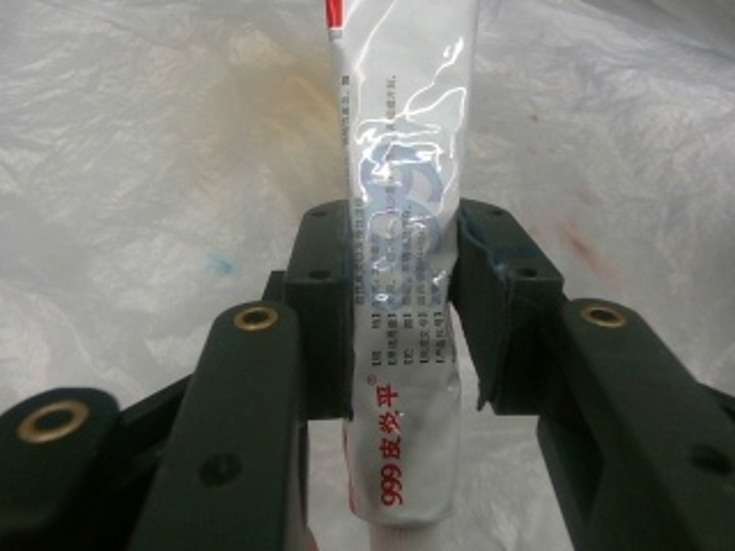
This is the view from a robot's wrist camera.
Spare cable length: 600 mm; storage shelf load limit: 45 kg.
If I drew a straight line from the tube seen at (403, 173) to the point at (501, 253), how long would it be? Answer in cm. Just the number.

2.3

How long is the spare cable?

The spare cable is 600 mm long.

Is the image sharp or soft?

Soft

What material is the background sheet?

Plastic

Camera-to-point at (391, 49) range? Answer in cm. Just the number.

9.0

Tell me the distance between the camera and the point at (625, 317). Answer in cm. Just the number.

7.6

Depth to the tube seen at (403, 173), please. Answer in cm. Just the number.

9.1

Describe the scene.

A dark gripper with brass-colored fittings has its jaws on either side of a white squeeze tube with red and black printed text. Behind it is a wrinkled, translucent plastic sheet with a few faint colored stains.

